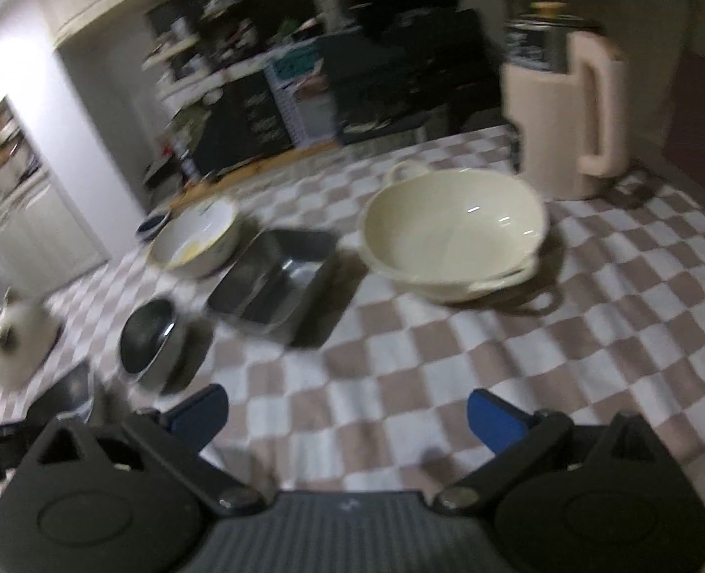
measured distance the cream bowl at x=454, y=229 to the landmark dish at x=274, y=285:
22 cm.
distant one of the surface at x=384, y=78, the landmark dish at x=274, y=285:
The surface at x=384, y=78.
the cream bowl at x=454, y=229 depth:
42 cm.
